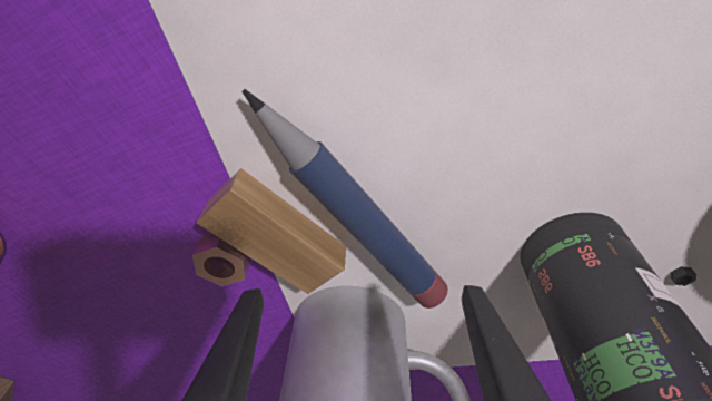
| range the spot at pixel [83, 230] to the marker at [352, 206] | 15 centimeters. |
| the nut at [219, 265] camera distance | 22 centimeters. |
| camera-to-marker at [352, 206] distance | 18 centimeters. |
| d(the nut at [219, 265], the spot at pixel [313, 243]) | 6 centimeters. |
